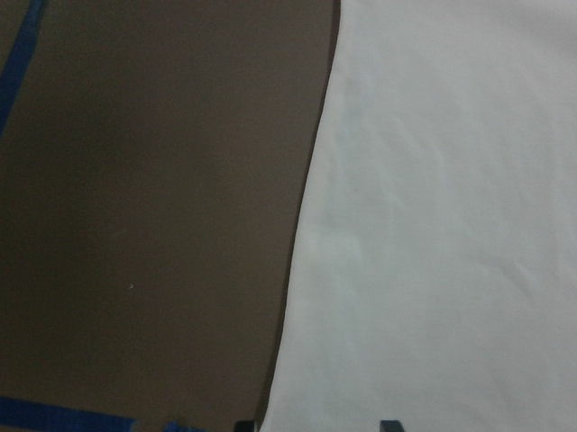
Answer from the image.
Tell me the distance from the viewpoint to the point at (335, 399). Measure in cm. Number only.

17.8

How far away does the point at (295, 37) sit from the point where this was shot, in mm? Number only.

216

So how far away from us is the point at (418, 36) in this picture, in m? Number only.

0.224

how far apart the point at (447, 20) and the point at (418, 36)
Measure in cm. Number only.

2.1

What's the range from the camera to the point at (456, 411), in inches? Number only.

7.2

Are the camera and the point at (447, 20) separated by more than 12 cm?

Yes.

